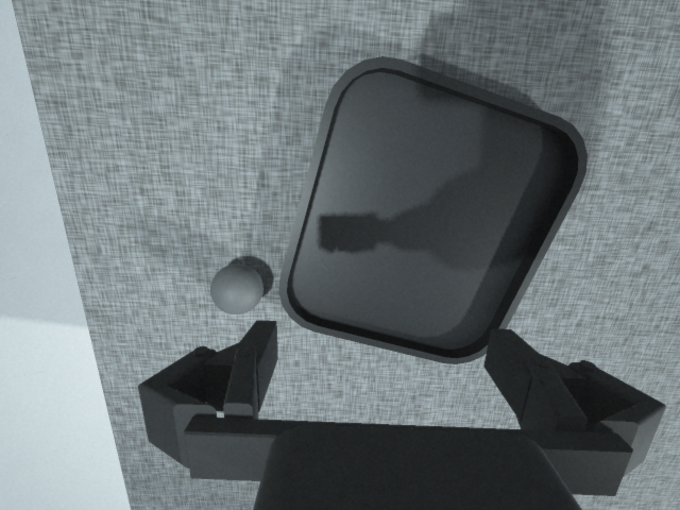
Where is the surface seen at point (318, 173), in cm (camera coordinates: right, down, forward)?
(-1.6, -6.2, 24.3)

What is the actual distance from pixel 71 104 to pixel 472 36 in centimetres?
28.3

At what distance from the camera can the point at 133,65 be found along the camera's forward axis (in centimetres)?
21.9

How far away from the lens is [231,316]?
0.283 meters

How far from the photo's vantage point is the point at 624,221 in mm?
266

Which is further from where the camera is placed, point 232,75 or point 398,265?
point 398,265

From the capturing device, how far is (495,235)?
0.263m

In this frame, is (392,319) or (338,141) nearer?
(338,141)

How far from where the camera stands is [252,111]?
0.230 meters

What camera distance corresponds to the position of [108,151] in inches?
9.29

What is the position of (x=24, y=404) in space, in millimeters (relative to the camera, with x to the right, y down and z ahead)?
(-1200, 569, 1223)

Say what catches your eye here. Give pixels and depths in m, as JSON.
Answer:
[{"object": "tray", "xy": [425, 211], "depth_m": 0.255}, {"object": "ball", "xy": [236, 289], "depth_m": 0.234}]

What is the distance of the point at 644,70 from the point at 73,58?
0.398 metres

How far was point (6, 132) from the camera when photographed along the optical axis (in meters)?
0.919

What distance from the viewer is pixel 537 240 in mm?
260

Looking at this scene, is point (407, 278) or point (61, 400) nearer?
point (407, 278)

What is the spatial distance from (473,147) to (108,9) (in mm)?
264

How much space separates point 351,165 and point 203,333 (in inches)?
7.68
